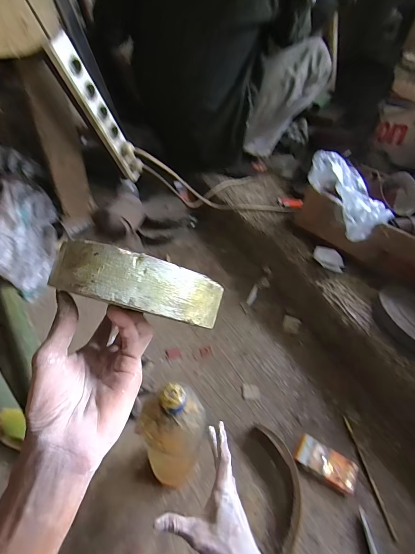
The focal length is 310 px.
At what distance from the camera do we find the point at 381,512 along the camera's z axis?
0.560m

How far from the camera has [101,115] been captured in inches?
29.61

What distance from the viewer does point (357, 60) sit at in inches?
66.62

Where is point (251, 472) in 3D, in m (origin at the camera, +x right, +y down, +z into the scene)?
(0.083, 0.366, 0.586)

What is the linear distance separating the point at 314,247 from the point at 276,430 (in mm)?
474

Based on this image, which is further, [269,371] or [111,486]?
[269,371]

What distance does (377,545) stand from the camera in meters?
0.525

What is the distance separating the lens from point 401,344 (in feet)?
2.177

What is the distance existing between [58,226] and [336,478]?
94.2 cm

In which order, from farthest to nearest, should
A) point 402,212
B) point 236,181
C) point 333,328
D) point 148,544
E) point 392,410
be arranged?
point 236,181 > point 402,212 > point 333,328 > point 392,410 > point 148,544

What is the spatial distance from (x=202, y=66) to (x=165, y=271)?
87.5 cm

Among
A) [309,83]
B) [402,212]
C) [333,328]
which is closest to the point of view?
[333,328]

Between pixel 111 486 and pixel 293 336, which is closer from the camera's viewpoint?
pixel 111 486

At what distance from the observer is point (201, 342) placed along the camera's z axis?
2.506 ft

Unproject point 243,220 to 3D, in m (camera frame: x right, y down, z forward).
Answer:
(0.111, -0.174, 0.961)

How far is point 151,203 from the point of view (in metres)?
1.017

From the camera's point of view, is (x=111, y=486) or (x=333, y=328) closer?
(x=111, y=486)

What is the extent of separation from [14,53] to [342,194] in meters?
0.758

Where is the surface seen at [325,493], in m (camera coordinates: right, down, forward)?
(0.219, 0.399, 0.579)

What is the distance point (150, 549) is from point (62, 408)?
461mm

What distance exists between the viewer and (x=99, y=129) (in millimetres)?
762

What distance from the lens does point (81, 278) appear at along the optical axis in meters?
0.233

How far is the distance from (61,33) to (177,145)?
1.613ft
